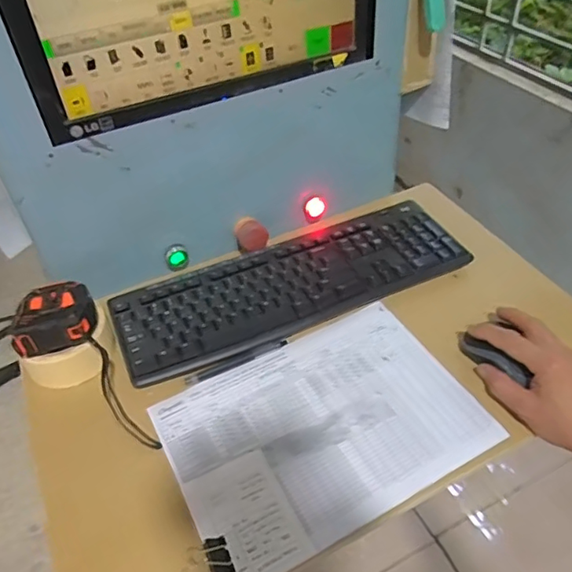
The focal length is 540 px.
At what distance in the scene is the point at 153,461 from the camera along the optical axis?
516 mm

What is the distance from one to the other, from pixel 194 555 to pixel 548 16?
8.260 feet

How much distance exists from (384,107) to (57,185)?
1.330ft

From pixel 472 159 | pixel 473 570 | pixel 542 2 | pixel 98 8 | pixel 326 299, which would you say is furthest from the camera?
pixel 542 2

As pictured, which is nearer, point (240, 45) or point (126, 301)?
point (240, 45)

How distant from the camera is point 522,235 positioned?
5.668 ft

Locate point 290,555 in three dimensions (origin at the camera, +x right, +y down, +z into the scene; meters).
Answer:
(0.004, 0.222, 0.448)

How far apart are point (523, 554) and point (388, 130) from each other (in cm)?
120.9

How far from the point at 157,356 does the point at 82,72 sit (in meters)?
0.288

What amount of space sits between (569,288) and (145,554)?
1.548 m

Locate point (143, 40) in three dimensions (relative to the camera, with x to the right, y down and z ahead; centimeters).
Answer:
(-13.7, -23.6, 52.2)

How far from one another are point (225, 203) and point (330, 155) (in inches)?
5.94

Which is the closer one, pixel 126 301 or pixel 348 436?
pixel 348 436

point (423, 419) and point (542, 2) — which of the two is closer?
point (423, 419)

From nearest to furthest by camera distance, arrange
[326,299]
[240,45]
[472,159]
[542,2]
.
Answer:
1. [240,45]
2. [326,299]
3. [472,159]
4. [542,2]

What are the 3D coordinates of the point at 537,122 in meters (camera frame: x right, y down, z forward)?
(0.727, -0.471, 1.567)

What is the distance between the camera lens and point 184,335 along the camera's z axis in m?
0.591

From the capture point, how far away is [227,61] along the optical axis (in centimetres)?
57.0

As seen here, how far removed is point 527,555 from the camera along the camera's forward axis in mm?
1385

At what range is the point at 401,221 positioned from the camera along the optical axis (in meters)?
0.718

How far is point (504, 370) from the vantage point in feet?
1.787

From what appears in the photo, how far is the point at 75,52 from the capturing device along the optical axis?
1.648 ft

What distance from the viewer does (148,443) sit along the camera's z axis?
20.74 inches
